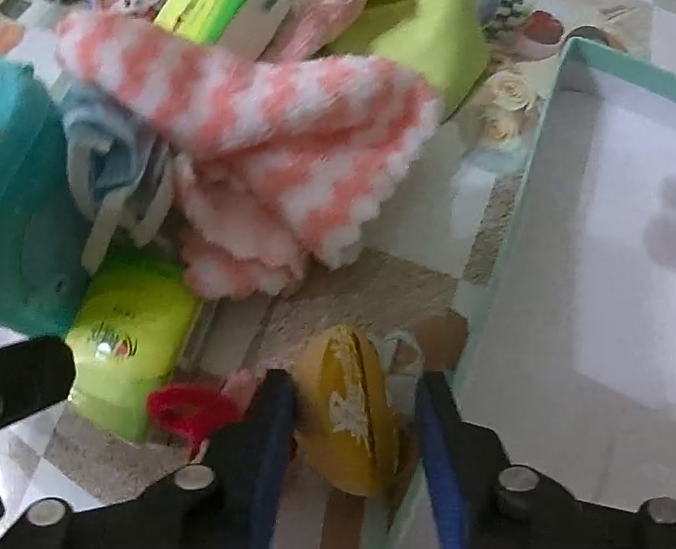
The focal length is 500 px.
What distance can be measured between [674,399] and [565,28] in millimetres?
188

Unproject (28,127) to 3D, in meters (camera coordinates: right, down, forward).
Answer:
(-0.094, -0.043, 0.126)

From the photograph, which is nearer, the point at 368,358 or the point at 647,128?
the point at 368,358

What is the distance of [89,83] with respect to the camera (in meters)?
0.144

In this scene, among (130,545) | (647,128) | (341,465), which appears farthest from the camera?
(647,128)

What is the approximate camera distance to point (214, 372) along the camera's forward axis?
17.8cm

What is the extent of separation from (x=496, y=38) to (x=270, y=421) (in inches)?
8.26

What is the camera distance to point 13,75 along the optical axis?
130mm

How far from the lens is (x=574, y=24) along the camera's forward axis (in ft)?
0.715

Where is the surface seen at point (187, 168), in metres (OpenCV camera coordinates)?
(-0.047, -0.033, 0.149)

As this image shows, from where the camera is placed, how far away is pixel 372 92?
0.167m

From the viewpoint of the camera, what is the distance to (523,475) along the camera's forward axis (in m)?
0.078

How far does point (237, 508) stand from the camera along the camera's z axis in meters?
0.076

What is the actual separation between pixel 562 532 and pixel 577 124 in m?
0.179

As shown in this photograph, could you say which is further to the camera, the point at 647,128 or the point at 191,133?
the point at 647,128

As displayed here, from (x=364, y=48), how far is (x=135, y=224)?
0.432 feet

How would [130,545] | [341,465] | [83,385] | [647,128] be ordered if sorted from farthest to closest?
[647,128] → [83,385] → [341,465] → [130,545]

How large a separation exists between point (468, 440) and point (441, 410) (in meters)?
0.012

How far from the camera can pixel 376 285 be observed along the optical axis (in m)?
0.184

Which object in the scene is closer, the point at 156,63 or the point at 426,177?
the point at 156,63

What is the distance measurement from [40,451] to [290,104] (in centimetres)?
17.1

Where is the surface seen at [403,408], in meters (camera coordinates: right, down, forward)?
(0.022, 0.046, 0.166)

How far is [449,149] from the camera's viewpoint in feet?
0.654
